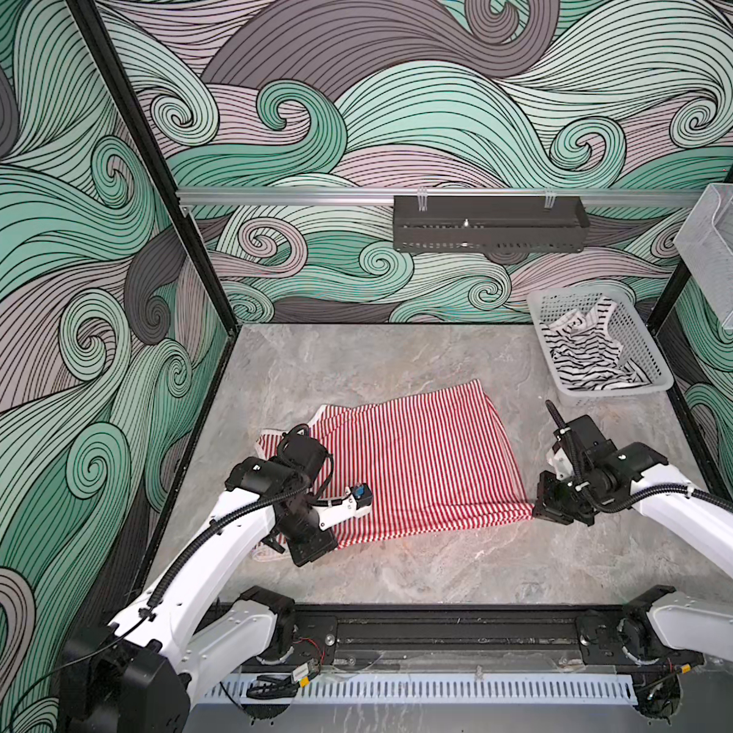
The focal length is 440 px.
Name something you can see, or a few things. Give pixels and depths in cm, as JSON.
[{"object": "black white striped tank top", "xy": [586, 355], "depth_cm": 113.3}]
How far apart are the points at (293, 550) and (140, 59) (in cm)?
87.7
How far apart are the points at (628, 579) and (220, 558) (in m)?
0.71
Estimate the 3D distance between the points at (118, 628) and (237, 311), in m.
0.95
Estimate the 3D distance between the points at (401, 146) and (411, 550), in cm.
79.8
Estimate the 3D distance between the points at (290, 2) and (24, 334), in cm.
66.0
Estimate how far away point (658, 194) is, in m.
0.97
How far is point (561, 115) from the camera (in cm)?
85.7
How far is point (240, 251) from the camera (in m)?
1.10
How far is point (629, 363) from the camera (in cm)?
109.5
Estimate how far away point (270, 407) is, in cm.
106.5
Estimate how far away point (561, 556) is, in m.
0.84
